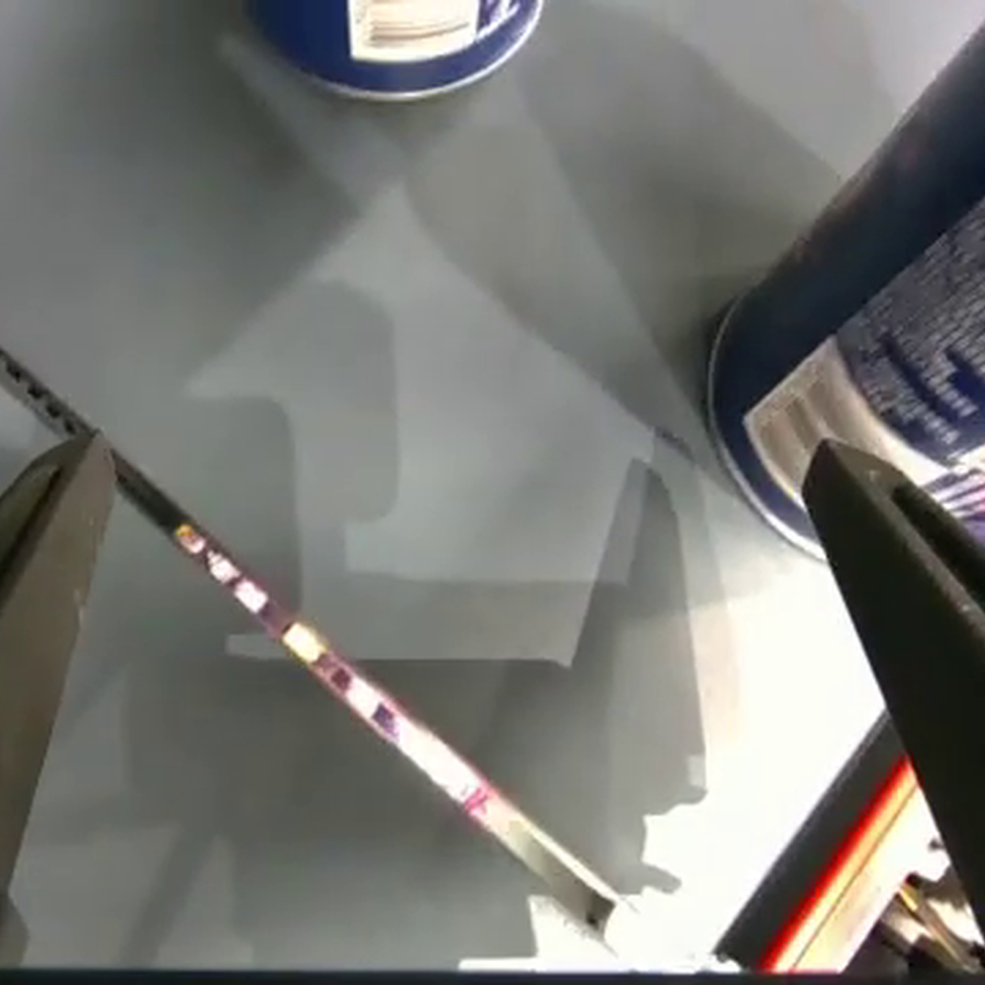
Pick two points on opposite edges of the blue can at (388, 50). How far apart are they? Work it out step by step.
Actual size ≈ 4.9 cm
Endpoints: (277, 50), (515, 50)
Apparent size = 515 - 277 = 238 px
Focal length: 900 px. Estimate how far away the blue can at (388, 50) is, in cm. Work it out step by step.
Depth = focal length * actual size / apparent size = 900 * 4.9 / 238 = 18.5 cm
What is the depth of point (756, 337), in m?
0.151
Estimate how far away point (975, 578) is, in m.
0.097
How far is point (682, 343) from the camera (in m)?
0.177
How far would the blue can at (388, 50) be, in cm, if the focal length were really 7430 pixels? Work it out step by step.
Depth = focal length * actual size / apparent size = 7430 * 4.9 / 238 = 153.0 cm
